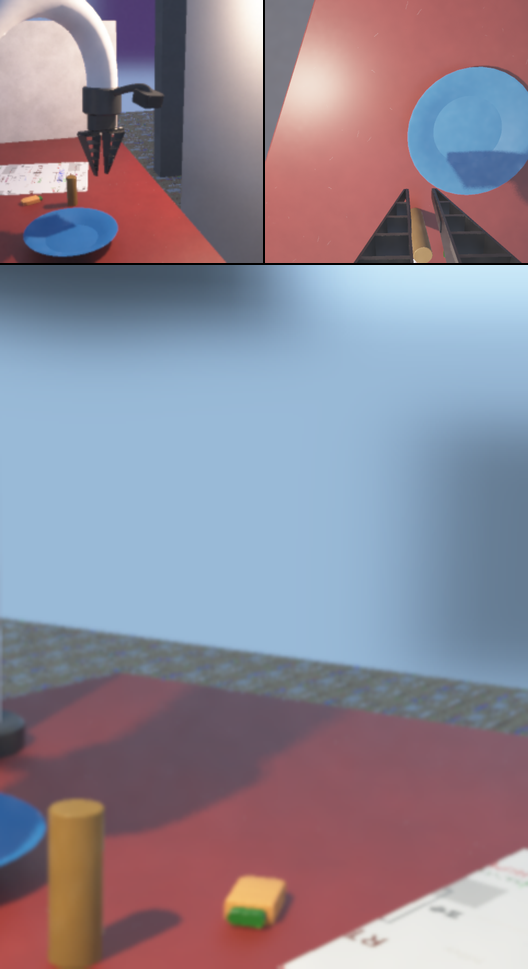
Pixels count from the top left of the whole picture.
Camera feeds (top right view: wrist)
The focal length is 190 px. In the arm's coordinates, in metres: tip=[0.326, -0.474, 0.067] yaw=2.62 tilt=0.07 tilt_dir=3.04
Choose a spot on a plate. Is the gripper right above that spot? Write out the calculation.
Plate: at (472, 130)
Where the gripper would land: (407, 147)
Error right in the image ≈ 0.090 m
Error up in the image ≈ 0.022 m
Image right, in the arm's axes = (cos(yaw), sin(yaw)) = (cos(2.62), sin(2.62)) = (-0.867, 0.498)
Image up, in the arm's axes = (-sin(yaw), cos(yaw)) = (-0.498, -0.867)
Move = error right × image right + error up × image up = 0.090 × (-0.867, 0.498) + 0.022 × (-0.498, -0.867) = (-0.089, 0.026) m
Goal = tip + move = (0.326, -0.474) + (-0.089, 0.026) = (0.237, -0.448) m
Length of the move = √((-0.089)² + 0.026²) = 0.093 m
Lined up (within 0.02 m)? 0.093 ≥ 0.02, so no
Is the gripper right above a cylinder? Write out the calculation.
Cylinder: at (420, 237)
Where the gripper would land: (407, 147)
Error right in the image ≈ 0.009 m
Error up in the image ≈ -0.094 m
Image right, in the arm's axes = (cos(yaw), sin(yaw)) = (cos(2.62), sin(2.62)) = (-0.867, 0.498)
Image up, in the arm's axes = (-sin(yaw), cos(yaw)) = (-0.498, -0.867)
Move = error right × image right + error up × image up = 0.009 × (-0.867, 0.498) + (-0.094) × (-0.498, -0.867) = (0.039, 0.086) m
Goal = tip + move = (0.326, -0.474) + (0.039, 0.086) = (0.365, -0.388) m
Length of the move = √(0.039² + 0.086²) = 0.094 m
Lined up (within 0.02 m)? 0.094 ≥ 0.02, so no
